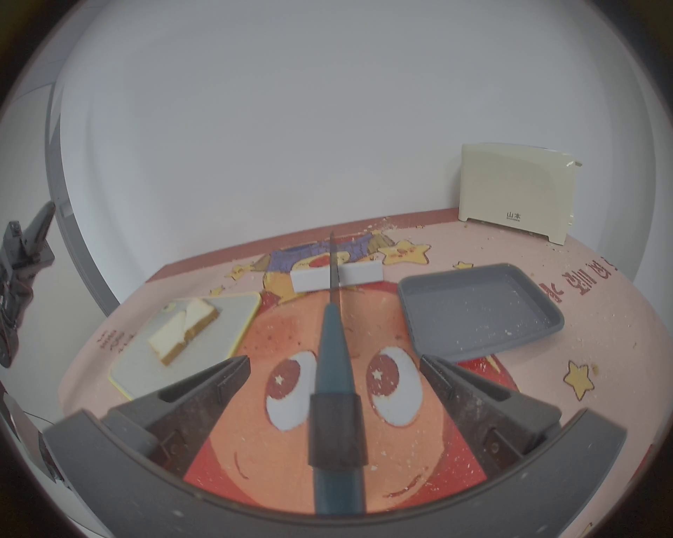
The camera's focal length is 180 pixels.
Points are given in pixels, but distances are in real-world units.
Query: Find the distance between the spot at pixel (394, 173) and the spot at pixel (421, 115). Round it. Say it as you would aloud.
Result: Seventeen centimetres
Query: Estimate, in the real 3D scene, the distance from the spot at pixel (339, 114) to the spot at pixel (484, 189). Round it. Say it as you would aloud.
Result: Thirty-nine centimetres
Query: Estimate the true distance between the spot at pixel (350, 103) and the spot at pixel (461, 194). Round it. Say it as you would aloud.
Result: Thirty-five centimetres
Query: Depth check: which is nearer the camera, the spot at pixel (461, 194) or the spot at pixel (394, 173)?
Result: The spot at pixel (461, 194)
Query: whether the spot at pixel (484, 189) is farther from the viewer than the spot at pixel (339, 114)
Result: No
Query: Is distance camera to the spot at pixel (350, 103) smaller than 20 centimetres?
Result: No
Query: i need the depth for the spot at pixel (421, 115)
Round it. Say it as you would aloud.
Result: Thirty-three centimetres
